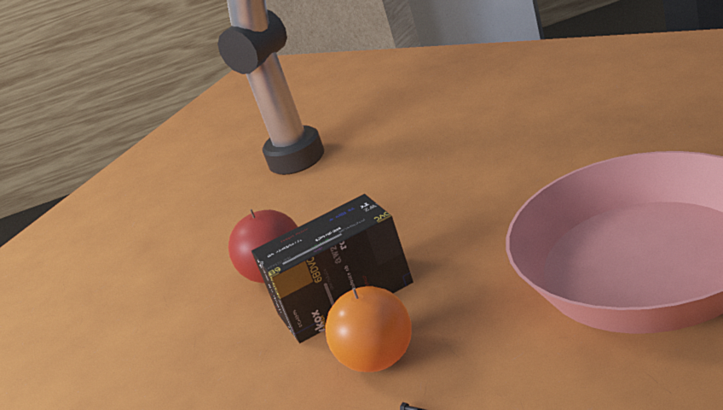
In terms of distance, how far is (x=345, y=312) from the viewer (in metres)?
0.754

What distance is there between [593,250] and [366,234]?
214mm

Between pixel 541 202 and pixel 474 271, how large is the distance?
0.093m

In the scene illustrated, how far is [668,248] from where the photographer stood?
80.3 cm

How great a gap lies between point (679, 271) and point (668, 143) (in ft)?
0.763

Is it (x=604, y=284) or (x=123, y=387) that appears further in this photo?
(x=123, y=387)

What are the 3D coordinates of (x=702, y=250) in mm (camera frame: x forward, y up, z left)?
(785, -40, -302)

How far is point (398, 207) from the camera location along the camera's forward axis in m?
1.013

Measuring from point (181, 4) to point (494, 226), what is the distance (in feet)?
8.046

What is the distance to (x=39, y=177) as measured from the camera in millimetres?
3323

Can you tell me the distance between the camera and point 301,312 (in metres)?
0.835

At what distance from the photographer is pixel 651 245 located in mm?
813

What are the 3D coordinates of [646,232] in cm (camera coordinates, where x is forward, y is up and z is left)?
(83.1, -2.6, -26.7)

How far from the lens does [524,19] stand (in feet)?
8.816

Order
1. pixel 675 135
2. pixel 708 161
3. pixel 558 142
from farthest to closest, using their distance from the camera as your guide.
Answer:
pixel 558 142, pixel 675 135, pixel 708 161

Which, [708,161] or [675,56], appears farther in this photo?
[675,56]

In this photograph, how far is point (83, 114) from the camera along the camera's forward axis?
3246 millimetres

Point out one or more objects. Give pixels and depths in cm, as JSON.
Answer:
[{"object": "box", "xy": [331, 263], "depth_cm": 83.0}]
